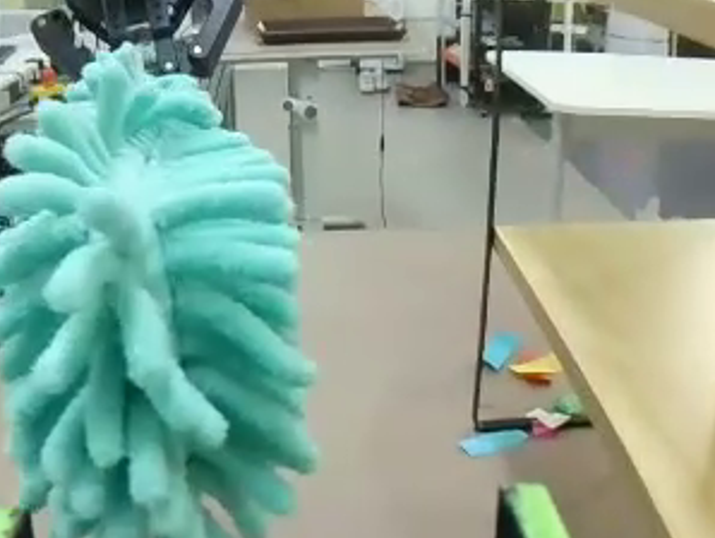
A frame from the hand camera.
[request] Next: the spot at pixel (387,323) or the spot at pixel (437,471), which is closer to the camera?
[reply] spot at pixel (437,471)
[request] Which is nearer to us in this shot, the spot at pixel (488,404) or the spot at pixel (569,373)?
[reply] spot at pixel (569,373)
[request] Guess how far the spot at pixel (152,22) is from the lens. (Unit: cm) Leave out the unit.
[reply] 48.7
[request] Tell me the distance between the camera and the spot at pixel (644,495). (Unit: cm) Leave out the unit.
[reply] 28.9
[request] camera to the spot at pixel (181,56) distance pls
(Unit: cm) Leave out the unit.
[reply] 48.6
